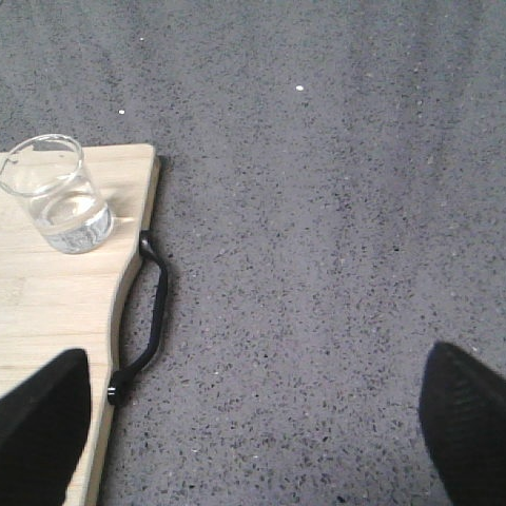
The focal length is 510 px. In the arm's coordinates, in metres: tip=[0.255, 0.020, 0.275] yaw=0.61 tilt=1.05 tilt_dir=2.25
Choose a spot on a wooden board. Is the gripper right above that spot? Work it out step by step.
Wooden board: at (7, 300)
Where the gripper would land: below the image
Error right in the image ≈ -0.173 m
Error up in the image ≈ 0.127 m
Image right, in the arm's axes = (cos(yaw), sin(yaw)) = (cos(0.61), sin(0.61)) = (0.820, 0.573)
Image up, in the arm's axes = (-sin(yaw), cos(yaw)) = (-0.573, 0.820)
Move = error right × image right + error up × image up = -0.173 × (0.820, 0.573) + 0.127 × (-0.573, 0.820) = (-0.215, 0.005) m
Target = tip + move = (0.255, 0.020) + (-0.215, 0.005) = (0.040, 0.025) m
Length of the move = √((-0.215)² + 0.005²) = 0.215 m
Lined up (within 0.02 m)? 0.215 ≥ 0.02, so no
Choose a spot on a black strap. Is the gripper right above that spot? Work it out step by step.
Black strap: at (119, 382)
Where the gripper would land: below the image
Error right in the image ≈ -0.098 m
Error up in the image ≈ 0.071 m
Image right, in the arm's axes = (cos(yaw), sin(yaw)) = (cos(0.61), sin(0.61)) = (0.820, 0.573)
Image up, in the arm's axes = (-sin(yaw), cos(yaw)) = (-0.573, 0.820)
Move = error right × image right + error up × image up = -0.098 × (0.820, 0.573) + 0.071 × (-0.573, 0.820) = (-0.121, 0.002) m
Target = tip + move = (0.255, 0.020) + (-0.121, 0.002) = (0.134, 0.022) m
Length of the move = √((-0.121)² + 0.002²) = 0.121 m
Lined up (within 0.02 m)? 0.121 ≥ 0.02, so no
